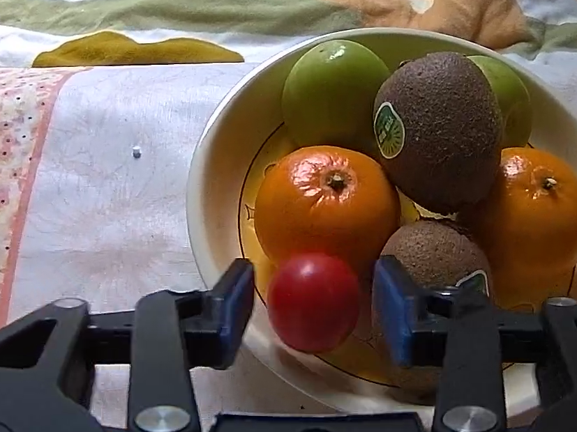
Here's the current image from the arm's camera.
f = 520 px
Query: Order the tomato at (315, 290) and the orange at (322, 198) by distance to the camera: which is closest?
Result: The nearer one is the tomato.
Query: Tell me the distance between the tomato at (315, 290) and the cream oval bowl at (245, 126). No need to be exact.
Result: Best guess: 11 centimetres.
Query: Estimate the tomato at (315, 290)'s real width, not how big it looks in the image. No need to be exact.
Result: About 3 centimetres across.
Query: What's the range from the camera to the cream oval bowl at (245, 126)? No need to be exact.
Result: Maybe 24 centimetres.
